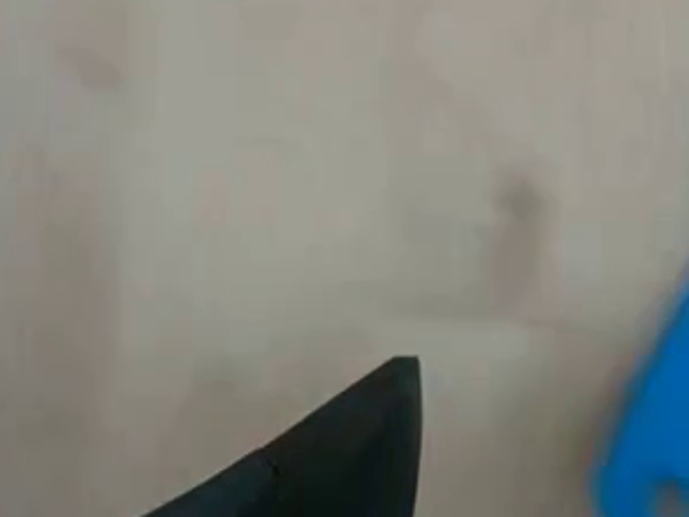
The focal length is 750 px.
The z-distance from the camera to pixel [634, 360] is 5.6in.
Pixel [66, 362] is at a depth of 5.4in.
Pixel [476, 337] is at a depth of 5.6in.
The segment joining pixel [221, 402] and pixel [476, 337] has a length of 1.9in.
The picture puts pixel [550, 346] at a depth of 5.6in.
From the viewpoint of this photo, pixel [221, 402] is 5.4in away.
